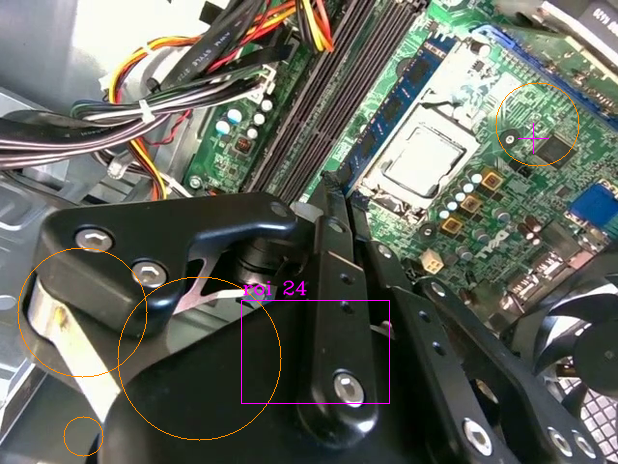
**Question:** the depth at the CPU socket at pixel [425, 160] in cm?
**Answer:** Somewhere near 22.3 cm.

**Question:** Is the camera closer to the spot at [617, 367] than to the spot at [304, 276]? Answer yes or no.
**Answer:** No.

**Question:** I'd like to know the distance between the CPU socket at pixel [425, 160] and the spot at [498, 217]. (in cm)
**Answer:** Roughly 6.4 cm.

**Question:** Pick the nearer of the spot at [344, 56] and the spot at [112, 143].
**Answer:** Looks like the spot at [112, 143].

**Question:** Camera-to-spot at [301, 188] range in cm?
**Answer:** I'd say 23.5 cm.

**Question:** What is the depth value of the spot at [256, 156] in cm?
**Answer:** Its depth is about 22.2 cm.

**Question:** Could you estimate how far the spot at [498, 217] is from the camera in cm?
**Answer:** Somewhere near 24.1 cm.

